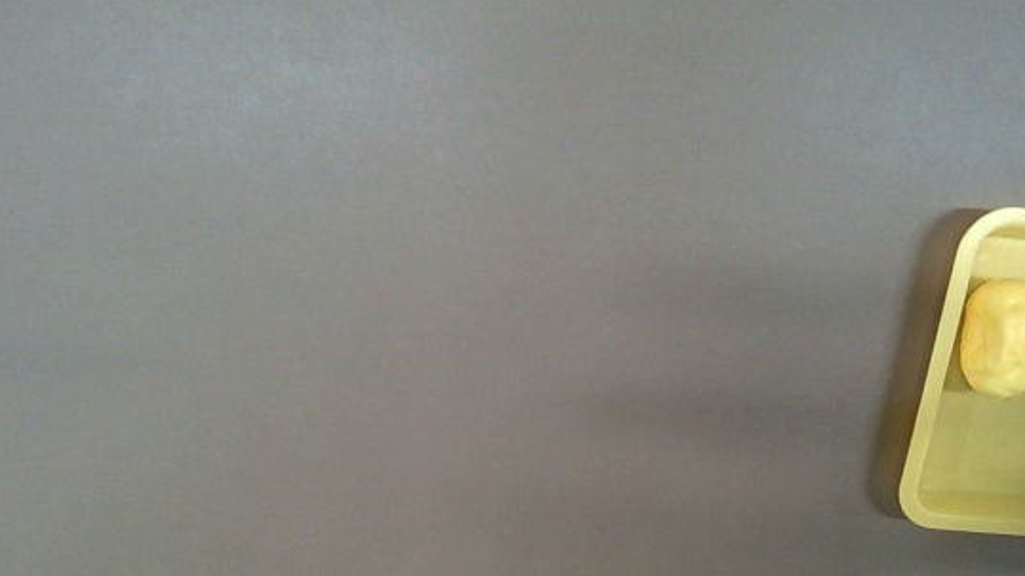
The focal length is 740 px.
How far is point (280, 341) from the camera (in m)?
0.591
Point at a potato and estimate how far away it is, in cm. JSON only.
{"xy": [1010, 329], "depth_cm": 54.1}
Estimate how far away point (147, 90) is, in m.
0.540
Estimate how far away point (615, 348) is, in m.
0.589
